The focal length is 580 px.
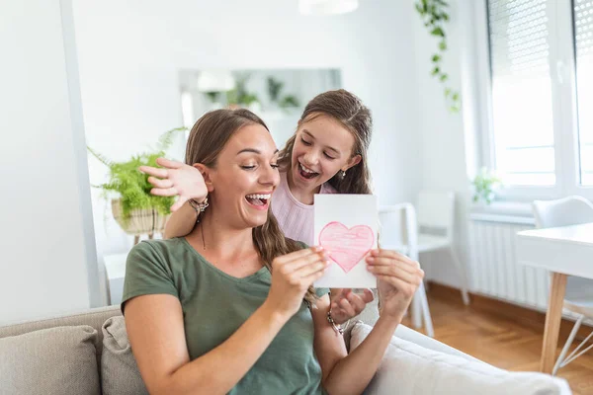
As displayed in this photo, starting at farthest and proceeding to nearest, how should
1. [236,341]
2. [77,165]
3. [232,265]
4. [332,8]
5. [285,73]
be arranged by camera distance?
[285,73], [332,8], [77,165], [232,265], [236,341]

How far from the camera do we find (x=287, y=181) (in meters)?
1.92

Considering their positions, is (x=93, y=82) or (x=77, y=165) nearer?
(x=77, y=165)

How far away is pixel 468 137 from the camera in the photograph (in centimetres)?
404

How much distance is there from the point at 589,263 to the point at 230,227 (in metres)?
1.43

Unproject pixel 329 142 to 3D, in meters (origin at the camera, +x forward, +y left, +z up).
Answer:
(1.74, -0.10, 0.16)

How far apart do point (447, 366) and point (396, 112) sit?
3.49 metres

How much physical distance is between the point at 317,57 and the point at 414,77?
84cm

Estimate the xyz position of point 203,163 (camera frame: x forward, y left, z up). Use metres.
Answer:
(1.33, 0.21, 0.08)

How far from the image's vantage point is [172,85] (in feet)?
12.6

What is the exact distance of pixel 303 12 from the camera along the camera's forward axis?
3379 millimetres

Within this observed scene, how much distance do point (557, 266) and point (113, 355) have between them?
167 cm

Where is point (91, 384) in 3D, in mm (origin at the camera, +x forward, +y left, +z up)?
(1429, 504, -460)

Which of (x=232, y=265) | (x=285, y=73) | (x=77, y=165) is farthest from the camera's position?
(x=285, y=73)

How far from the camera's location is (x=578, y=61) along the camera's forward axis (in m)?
3.26

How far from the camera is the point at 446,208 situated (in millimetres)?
4082

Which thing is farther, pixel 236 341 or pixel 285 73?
pixel 285 73

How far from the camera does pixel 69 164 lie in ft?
5.42

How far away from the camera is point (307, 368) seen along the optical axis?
127 cm

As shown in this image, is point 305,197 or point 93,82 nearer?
point 305,197

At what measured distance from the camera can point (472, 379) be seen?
1.14 m

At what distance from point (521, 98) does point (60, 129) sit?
2964 millimetres

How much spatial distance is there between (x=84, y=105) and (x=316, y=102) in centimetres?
225
